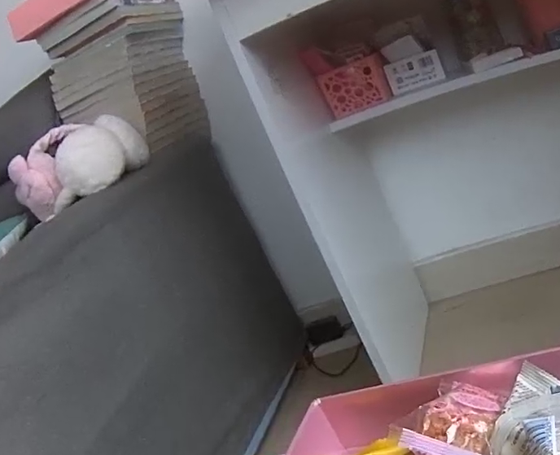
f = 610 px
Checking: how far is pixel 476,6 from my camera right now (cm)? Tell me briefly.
Its depth is about 95.7 cm.
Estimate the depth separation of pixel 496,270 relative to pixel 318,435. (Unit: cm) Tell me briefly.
Looks like 81.2 cm.
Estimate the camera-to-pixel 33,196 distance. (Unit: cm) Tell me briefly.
It's roughly 89.3 cm from the lens.
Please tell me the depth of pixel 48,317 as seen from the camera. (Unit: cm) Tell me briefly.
The depth is 68.4 cm.
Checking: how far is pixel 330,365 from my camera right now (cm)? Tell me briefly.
Roughly 117.1 cm from the viewpoint.
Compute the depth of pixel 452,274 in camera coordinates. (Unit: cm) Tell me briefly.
121.9 cm from the camera.
